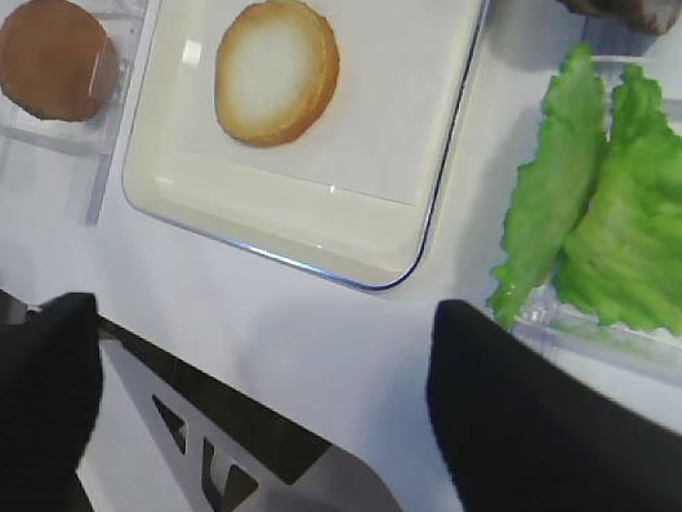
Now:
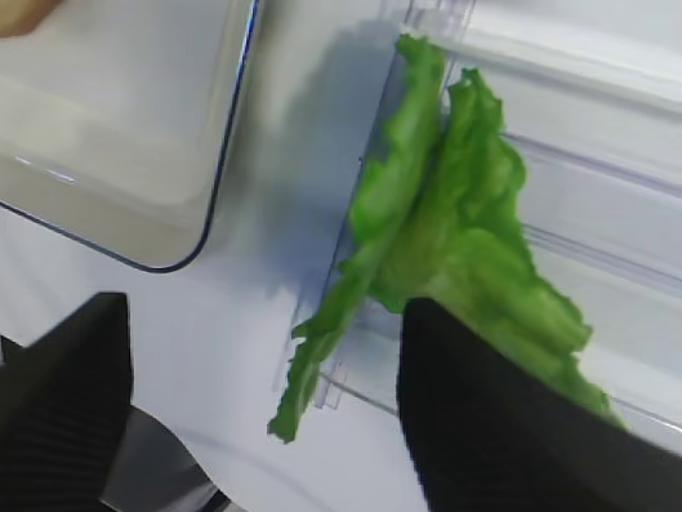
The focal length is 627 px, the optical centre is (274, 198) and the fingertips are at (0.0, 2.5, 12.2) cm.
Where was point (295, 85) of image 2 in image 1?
[492, 151]
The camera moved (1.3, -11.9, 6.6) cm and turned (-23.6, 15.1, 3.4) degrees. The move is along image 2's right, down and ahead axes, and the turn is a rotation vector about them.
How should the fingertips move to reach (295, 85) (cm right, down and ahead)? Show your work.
Match in image 1: (492, 151)
Lens distortion: small
Corrected for the turn = (492, 151) rotated by (23.6, -15.1, -3.4) degrees = (321, -133)
Shift in y = -133 - 85 = -218 px
Pixels from centre = -133 - 198 = -331 px
Depth = (focal length · move down - pixels from centre · move ahead) / shift = (627 · (-11.9) - (-331) · 6.6) / (-218) = (-7461.3 - (-2184.6)) / (-218) = -5276.7 / (-218) = 24.2 cm
Right of the camera = (x - centre x) · depth / focal length = (295 - 274) · 24.2 / 627 = 0.8 cm
Down from the camera = (y - centre y) · depth / focal length = (85 - 198) · 24.2 / 627 = -4.4 cm
From the fingertips = (right, down, depth) - fingertips = (0.8, -4.4, 24.2) - (0.0, 2.5, 12.2) = (0.8, -6.9, 12.0) cm
Between the fingers? no
